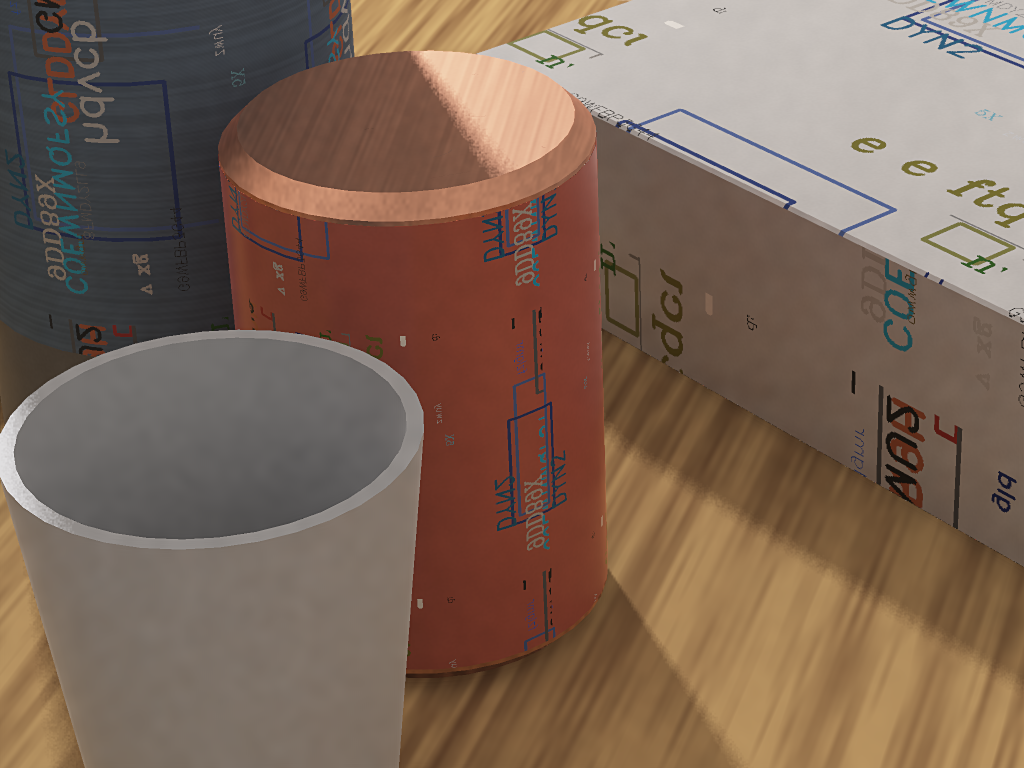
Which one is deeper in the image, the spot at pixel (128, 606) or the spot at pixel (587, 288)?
The spot at pixel (587, 288)
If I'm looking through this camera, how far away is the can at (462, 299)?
Approx. 54.5 centimeters
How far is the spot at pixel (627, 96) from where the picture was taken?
Approx. 69.4 centimeters
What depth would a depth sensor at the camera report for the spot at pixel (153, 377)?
Approx. 52.5 centimeters
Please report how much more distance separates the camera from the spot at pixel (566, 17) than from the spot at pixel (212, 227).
Approx. 27.4 centimeters
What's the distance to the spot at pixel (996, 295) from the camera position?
Approx. 60.0 centimeters
